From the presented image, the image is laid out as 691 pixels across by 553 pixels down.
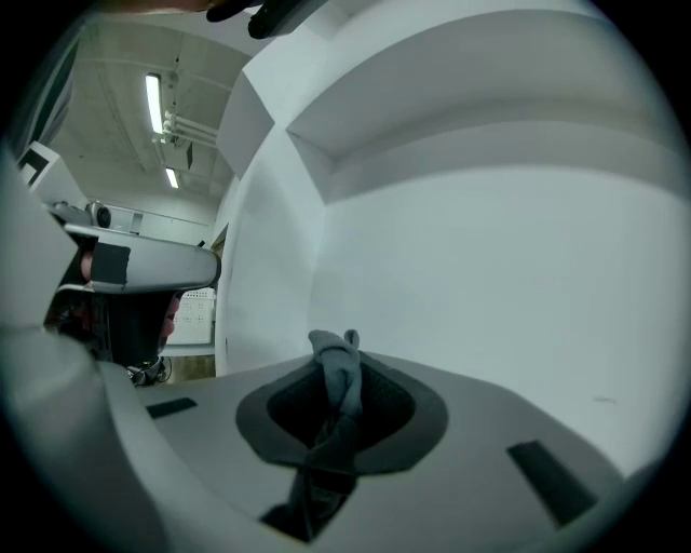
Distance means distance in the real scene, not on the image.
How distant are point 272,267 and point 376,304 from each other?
0.222 meters

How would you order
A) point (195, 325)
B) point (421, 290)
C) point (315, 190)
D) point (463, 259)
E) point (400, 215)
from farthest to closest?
1. point (195, 325)
2. point (315, 190)
3. point (400, 215)
4. point (421, 290)
5. point (463, 259)

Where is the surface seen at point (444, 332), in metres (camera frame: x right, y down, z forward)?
(0.130, 0.074, 0.190)

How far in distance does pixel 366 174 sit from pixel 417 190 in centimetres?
13.0

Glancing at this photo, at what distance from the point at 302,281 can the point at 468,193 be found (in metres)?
0.357

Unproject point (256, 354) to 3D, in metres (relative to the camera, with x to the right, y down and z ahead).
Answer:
(-0.193, 0.171, 0.310)

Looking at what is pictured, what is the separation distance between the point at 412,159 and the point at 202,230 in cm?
546.4

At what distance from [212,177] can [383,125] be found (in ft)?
14.178

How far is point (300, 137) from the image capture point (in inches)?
12.59

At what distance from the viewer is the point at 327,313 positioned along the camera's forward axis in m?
0.346

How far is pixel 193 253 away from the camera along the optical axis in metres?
0.073

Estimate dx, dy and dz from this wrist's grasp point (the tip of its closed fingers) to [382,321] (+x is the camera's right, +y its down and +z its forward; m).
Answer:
(0.067, 0.020, 0.149)

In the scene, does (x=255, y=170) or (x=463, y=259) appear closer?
(x=463, y=259)

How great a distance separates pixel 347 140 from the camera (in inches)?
12.67

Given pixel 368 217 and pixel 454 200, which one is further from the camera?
pixel 368 217

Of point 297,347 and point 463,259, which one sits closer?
point 463,259

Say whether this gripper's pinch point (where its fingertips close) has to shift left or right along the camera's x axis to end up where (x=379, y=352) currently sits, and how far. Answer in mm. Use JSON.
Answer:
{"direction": "right", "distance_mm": 63}

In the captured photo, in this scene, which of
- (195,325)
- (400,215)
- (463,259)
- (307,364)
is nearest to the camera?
(307,364)

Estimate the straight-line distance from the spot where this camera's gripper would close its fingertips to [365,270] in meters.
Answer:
0.198

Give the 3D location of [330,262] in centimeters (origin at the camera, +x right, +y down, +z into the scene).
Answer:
(-3.2, -2.9, 35.5)

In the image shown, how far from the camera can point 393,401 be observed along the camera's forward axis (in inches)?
2.57

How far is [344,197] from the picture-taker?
0.347 meters

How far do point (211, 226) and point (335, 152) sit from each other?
5201mm

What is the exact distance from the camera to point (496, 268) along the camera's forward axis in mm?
154

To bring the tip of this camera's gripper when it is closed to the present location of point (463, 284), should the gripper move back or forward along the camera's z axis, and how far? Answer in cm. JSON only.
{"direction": "forward", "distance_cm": 7.3}

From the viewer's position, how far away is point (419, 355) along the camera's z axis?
20.7 cm

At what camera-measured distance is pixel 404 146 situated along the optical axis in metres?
0.250
